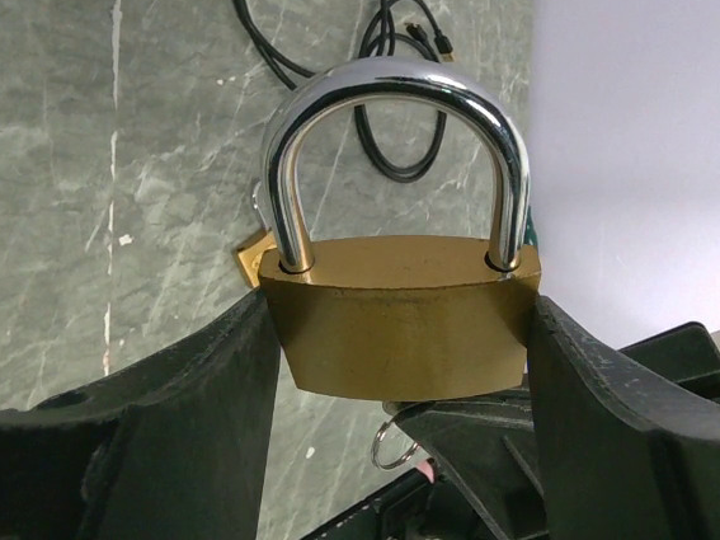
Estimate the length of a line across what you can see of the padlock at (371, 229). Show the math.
Real size ≈ 5.3 cm
Opposite edges: (272, 229), (525, 229)
Size in the image = 525 - 272 = 253 px
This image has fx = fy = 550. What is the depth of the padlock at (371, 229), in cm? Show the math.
Depth = focal length × real size / size in the image = 550 × 5.3 / 253 = 11.5 cm
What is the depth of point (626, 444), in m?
0.072
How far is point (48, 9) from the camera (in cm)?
27.8
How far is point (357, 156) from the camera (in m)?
0.493
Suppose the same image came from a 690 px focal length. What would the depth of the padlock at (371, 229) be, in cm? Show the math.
Depth = focal length × real size / size in the image = 690 × 5.3 / 253 = 14.5 cm
